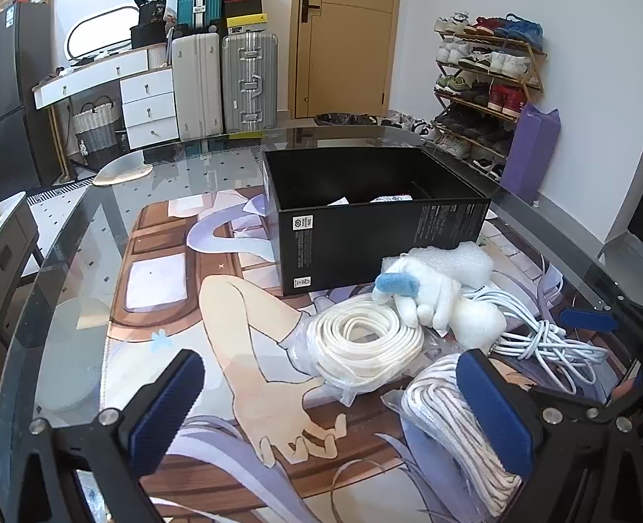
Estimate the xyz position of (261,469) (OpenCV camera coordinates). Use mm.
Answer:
(-33, 109, 130)

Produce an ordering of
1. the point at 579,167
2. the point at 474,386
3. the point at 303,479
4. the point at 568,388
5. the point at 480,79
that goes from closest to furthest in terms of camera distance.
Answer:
the point at 474,386 → the point at 303,479 → the point at 568,388 → the point at 579,167 → the point at 480,79

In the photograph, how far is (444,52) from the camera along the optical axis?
4.519 feet

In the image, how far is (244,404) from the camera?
160 mm

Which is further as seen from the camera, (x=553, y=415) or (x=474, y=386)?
(x=474, y=386)

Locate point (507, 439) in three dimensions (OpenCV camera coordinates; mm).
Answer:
(55, 53, 65)

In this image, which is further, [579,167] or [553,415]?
[579,167]

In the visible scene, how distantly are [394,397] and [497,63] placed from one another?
1.676m

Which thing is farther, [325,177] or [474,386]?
[325,177]

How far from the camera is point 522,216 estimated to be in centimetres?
37.1

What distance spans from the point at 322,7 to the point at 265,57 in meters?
0.870

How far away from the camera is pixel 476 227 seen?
0.238 m

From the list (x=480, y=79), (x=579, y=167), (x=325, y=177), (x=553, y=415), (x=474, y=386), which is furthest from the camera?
(x=480, y=79)

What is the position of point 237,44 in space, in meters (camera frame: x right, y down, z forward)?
(-0.515, -1.289, 1.409)

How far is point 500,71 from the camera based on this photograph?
1106 millimetres

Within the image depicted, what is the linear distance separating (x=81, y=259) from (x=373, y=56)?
2708mm

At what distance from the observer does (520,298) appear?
0.236 metres

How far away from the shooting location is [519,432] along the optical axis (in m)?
0.060

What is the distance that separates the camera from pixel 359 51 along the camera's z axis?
2.100 m

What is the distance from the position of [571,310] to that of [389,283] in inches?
7.00

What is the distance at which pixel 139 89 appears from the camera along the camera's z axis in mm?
1367

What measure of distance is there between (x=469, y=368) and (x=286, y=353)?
123mm

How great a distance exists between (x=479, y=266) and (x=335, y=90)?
2.542 m
